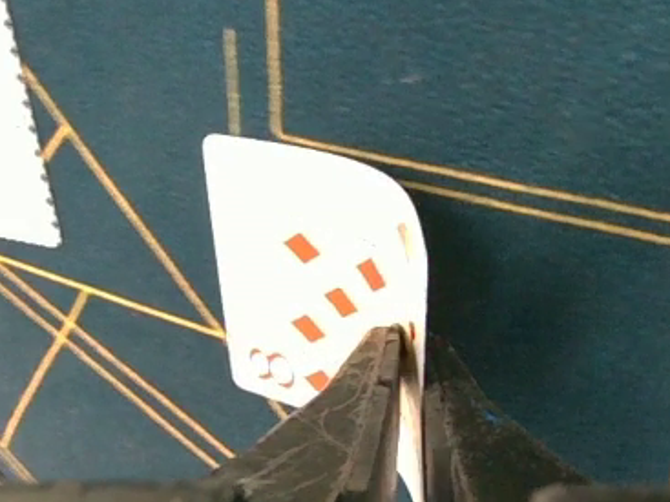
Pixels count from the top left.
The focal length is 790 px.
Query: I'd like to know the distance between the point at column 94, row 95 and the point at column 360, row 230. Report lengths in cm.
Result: 7.3cm
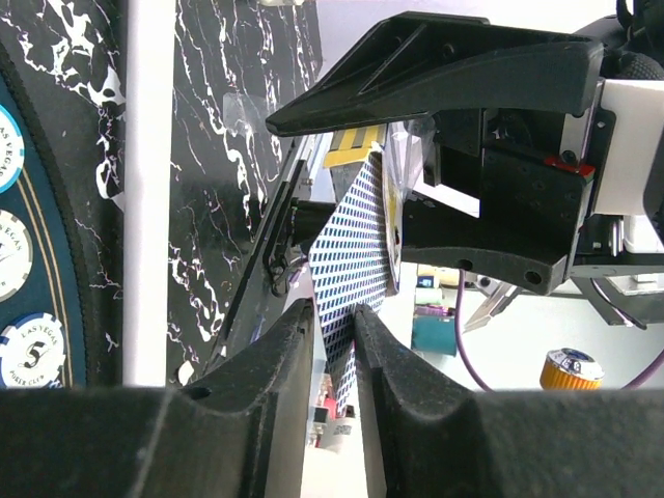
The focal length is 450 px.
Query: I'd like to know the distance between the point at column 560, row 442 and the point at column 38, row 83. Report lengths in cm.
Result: 25.3cm
